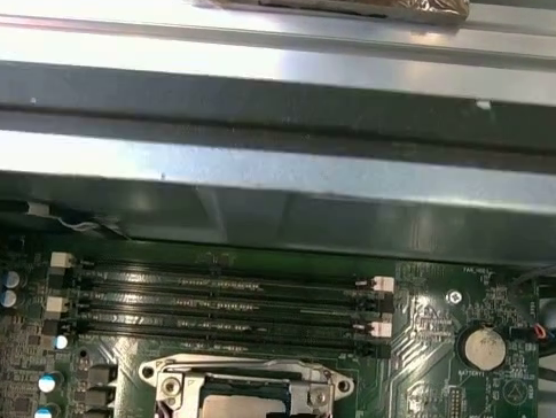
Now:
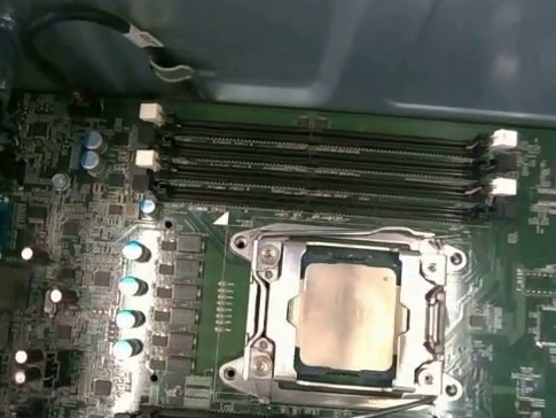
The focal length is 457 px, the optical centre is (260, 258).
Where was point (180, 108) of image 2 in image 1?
[94, 246]
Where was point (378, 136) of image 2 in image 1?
[275, 271]
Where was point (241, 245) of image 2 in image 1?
[148, 373]
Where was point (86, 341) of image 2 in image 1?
out of view
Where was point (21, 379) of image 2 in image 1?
out of view
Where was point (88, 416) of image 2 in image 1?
out of view
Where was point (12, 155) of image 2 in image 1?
out of view
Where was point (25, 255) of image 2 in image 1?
out of view
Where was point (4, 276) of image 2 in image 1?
out of view
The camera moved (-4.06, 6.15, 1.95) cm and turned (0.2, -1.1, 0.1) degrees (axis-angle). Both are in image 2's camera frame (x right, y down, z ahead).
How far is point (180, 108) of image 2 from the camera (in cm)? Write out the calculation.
Match in image 1: (94, 246)
Lens distortion: small
With the camera's turn undone = (94, 246) rotated by (-0.2, 1.1, -0.1) degrees = (104, 248)
Shift in y = 248 - 108 = 140 px
Pixels from centre = 248 - 258 = -10 px
Depth = (focal length * move down - pixels from centre * move ahead) / shift = (457 * 6.15 - (-10) * 1.95) / 140 = (2810.55 - (-19.5)) / 140 = 2830.05 / 140 = 20.2 cm
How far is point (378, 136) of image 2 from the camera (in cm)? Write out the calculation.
Match in image 1: (275, 271)
Lens distortion: small
With the camera's turn undone = (275, 271) rotated by (-0.2, 1.1, -0.1) degrees = (284, 273)
Shift in y = 273 - 136 = 137 px
Pixels from centre = 273 - 258 = 15 px
Depth = (focal length * move down - pixels from centre * move ahead) / shift = (457 * 6.15 - 15 * 1.95) / 137 = (2810.55 - 29.25) / 137 = 2781.3 / 137 = 20.3 cm
